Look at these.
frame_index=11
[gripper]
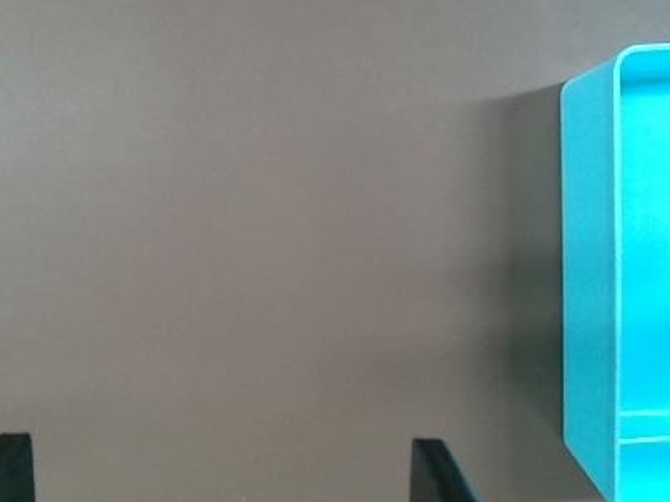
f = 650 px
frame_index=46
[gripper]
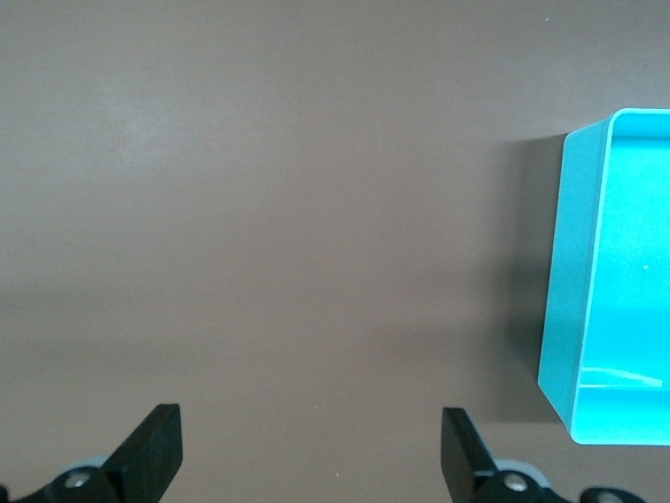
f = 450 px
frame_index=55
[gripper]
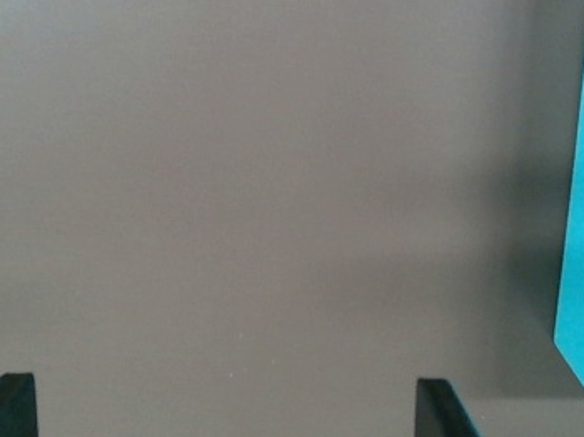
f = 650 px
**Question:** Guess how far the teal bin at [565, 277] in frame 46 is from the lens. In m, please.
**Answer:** The distance between the lens and the teal bin at [565, 277] in frame 46 is 0.46 m.

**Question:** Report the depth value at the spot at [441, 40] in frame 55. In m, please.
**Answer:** The spot at [441, 40] in frame 55 has a depth from the camera of 0.49 m.

